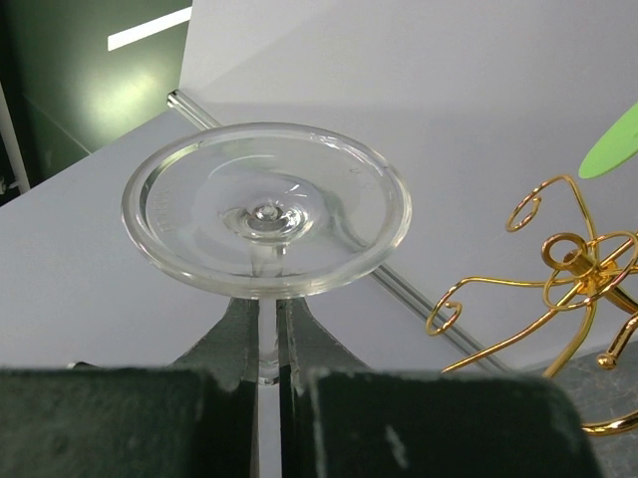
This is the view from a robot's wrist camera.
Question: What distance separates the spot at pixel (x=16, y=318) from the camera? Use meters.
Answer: 0.628 m

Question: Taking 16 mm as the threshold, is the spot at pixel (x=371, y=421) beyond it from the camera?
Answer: yep

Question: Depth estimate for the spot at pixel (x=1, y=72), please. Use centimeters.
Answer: 162.6 cm

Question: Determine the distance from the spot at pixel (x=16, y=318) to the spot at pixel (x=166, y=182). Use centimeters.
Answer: 69.9 cm

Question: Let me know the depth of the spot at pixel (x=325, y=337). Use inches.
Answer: 3.8 in

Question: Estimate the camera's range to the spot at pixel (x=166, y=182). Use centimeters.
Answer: 10.1 cm

